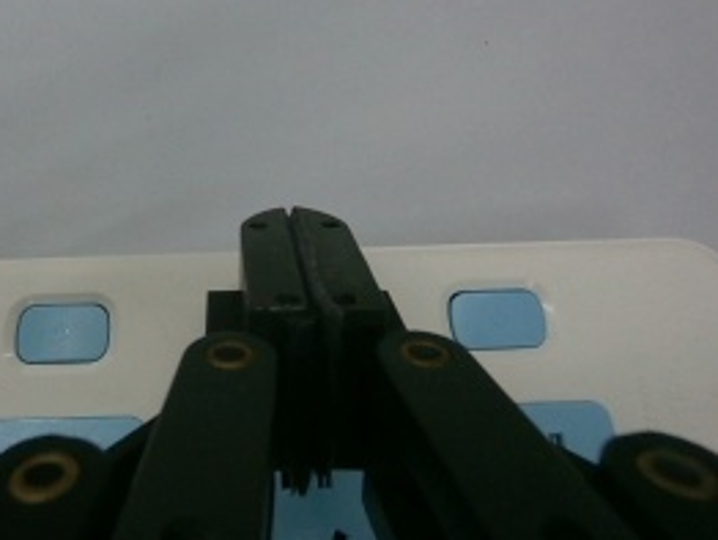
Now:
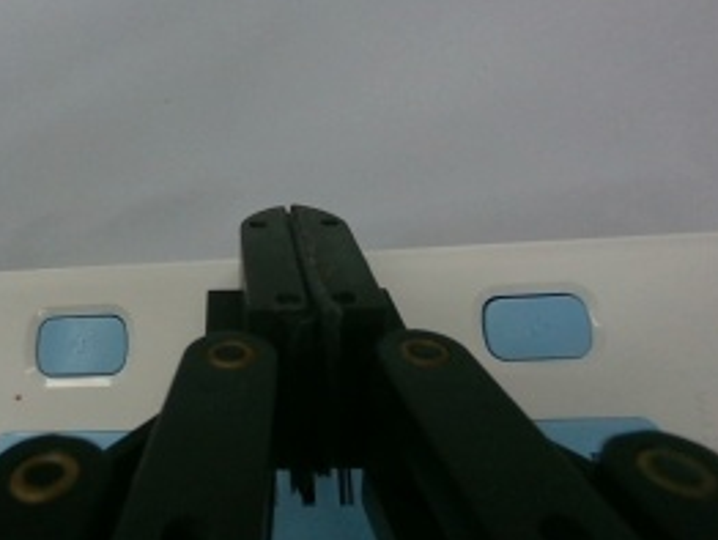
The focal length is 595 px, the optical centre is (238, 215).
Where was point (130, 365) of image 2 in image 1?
[112, 352]
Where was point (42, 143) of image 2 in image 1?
[20, 149]
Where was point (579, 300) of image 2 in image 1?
[534, 295]
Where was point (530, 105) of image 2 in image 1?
[481, 135]
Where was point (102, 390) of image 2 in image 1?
[83, 377]
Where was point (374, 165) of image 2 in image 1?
[342, 182]
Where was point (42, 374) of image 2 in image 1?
[20, 360]
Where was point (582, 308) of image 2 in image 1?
[536, 303]
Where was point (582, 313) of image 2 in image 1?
[537, 308]
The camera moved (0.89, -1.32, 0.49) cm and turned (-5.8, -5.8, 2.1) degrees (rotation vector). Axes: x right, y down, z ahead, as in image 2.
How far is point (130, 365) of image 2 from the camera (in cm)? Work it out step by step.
Same point in image 1: (112, 352)
Lens distortion: small
With the camera's turn undone = (112, 352) rotated by (5.8, 5.8, -2.1) degrees = (179, 291)
Disparity in y = 291 - 365 = -74 px
Pixels from centre = 291 - 215 = 76 px
Depth = (focal length × move down - pixels from centre × move ahead) / disparity = (595 × (-1.32) - 76 × 0.49) / (-74) = (-785.4 - 37.24) / (-74) = -822.64 / (-74) = 11.1 cm
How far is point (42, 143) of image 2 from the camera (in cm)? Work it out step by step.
Same point in image 1: (20, 149)
Lens distortion: small
With the camera's turn undone = (20, 149) rotated by (5.8, 5.8, -2.1) degrees = (80, 97)
Disparity in y = 97 - 143 = -46 px
Pixels from centre = 97 - 215 = -118 px
Depth = (focal length × move down - pixels from centre × move ahead) / disparity = (595 × (-1.32) - (-118) × 0.49) / (-46) = (-785.4 - (-57.82)) / (-46) = -727.58 / (-46) = 15.8 cm
